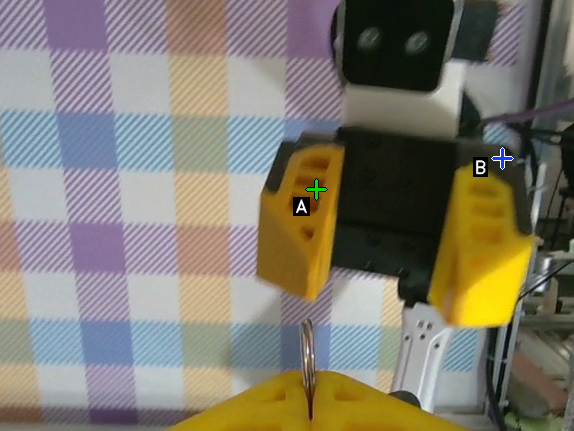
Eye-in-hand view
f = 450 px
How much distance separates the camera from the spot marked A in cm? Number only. 16.0
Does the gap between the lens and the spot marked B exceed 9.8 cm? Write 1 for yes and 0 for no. 1
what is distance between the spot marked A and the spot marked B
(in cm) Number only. 7.5
